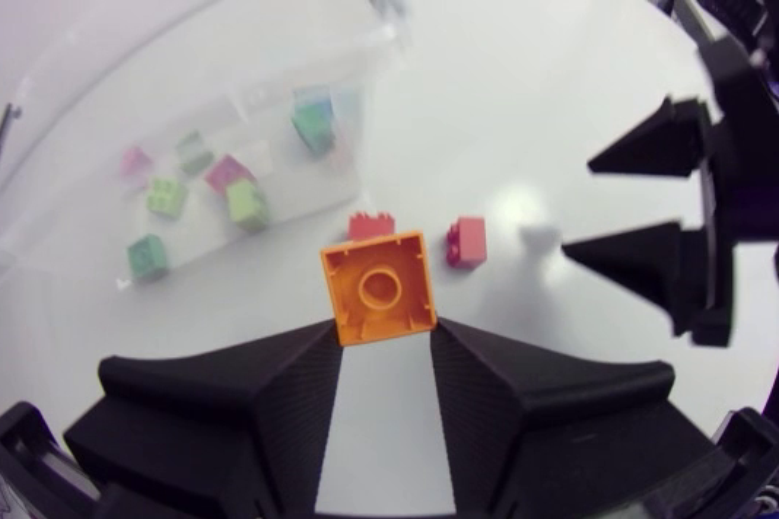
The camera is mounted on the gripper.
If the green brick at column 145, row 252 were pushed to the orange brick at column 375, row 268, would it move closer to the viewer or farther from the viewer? closer
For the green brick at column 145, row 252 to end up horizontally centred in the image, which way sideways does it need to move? right
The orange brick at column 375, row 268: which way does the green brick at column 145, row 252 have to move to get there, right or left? right
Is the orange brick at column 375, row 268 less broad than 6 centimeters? yep
